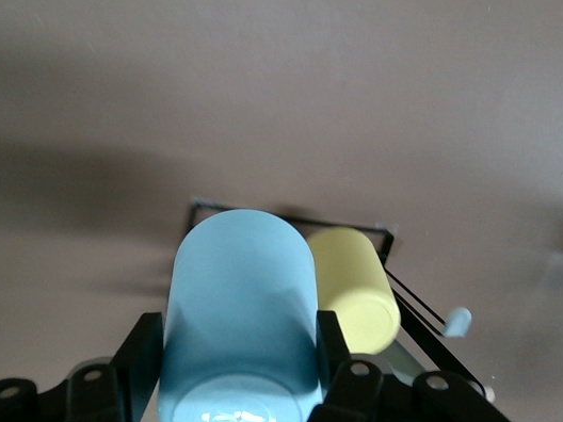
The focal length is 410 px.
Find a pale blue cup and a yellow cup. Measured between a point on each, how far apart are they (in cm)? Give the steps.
Pale blue cup: at (239, 358), depth ≈ 13.4 cm
Yellow cup: at (353, 287), depth ≈ 31.3 cm
Offset in the image plane ≈ 8.0 cm
Depth offset = 31.3 − 13.4 = 17.9 cm
Total distance = √(offset in the image plane² + depth offset²) = √(8.0² + 17.9²) = 19.6 cm
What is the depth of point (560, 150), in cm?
52.5
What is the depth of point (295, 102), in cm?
39.8
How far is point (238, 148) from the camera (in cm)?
39.6
